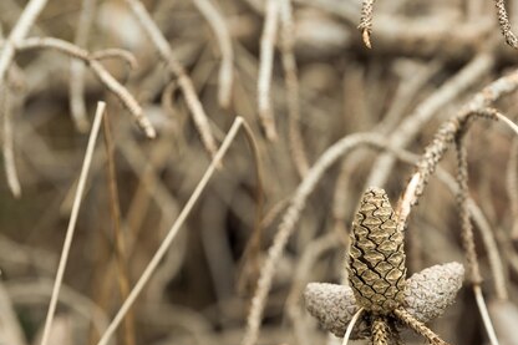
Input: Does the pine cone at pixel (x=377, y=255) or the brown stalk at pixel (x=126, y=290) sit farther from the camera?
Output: The brown stalk.
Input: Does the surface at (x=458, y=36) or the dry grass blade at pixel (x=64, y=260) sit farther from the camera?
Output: The surface at (x=458, y=36).
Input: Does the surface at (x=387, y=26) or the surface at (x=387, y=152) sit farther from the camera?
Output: The surface at (x=387, y=26).
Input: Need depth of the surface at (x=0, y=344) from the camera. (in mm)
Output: Roughly 721 mm.
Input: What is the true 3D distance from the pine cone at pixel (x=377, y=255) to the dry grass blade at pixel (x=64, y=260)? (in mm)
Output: Roughly 155 mm.
